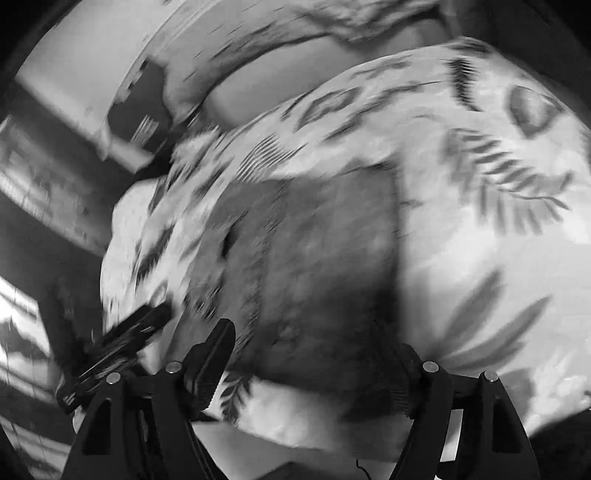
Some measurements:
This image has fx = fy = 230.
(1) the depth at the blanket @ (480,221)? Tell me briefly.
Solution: Around 13.1 cm.
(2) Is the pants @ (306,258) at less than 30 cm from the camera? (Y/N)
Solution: Y
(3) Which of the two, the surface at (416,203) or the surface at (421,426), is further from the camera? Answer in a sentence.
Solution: It's the surface at (416,203).
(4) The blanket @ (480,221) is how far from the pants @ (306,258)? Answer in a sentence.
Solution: It's about 14.1 cm.
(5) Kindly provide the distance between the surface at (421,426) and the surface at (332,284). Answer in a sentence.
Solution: It's about 11.2 cm.
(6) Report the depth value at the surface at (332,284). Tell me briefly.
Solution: Somewhere near 15.1 cm.
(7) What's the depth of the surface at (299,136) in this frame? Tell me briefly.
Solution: Depth: 33.7 cm.
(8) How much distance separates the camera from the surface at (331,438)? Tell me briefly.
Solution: Close to 12.9 cm.
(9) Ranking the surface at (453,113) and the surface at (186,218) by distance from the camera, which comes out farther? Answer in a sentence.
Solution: The farther one is the surface at (186,218).
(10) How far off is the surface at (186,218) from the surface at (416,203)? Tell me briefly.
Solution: roughly 42.8 cm
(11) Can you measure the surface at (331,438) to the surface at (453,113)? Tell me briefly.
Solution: Roughly 33.2 cm in a straight line.
